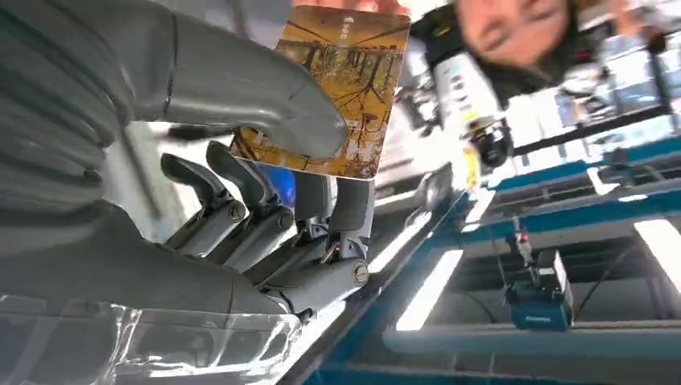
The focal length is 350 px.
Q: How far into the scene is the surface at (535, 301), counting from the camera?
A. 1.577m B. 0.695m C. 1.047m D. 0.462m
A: A. 1.577m
